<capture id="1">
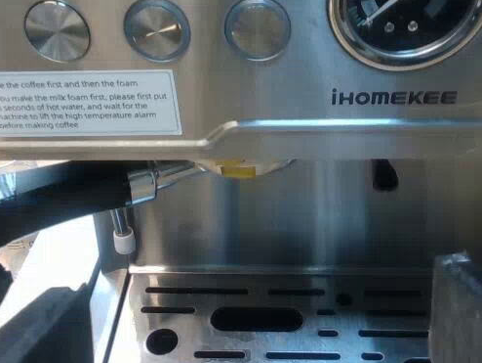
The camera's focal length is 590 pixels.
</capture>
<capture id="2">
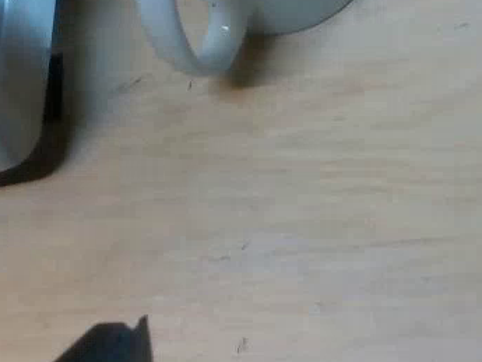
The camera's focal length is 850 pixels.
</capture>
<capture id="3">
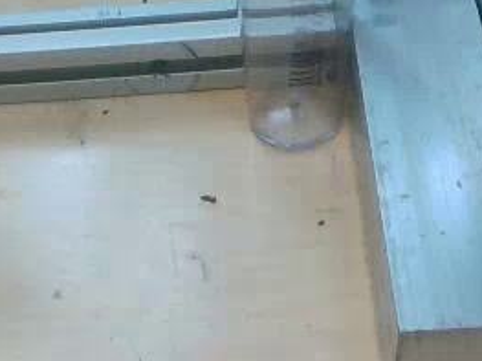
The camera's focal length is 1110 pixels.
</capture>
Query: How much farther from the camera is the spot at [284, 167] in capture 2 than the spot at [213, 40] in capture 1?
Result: 14.4 centimeters
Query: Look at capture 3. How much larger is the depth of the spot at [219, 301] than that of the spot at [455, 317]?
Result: approximately 7.7 centimeters
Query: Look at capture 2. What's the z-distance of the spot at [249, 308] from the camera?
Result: approximately 30.2 centimeters
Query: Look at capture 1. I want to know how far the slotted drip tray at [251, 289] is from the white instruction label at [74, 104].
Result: approximately 21.8 centimeters
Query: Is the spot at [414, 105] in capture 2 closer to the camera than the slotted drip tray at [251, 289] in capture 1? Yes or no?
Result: yes
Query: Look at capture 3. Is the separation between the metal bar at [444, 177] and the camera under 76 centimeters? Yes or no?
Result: yes
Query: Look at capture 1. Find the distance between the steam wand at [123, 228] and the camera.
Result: approximately 37.7 centimeters
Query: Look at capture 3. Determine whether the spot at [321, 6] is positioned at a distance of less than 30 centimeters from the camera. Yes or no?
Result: no
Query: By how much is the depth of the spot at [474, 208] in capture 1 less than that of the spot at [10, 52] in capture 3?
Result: 14.1 centimeters
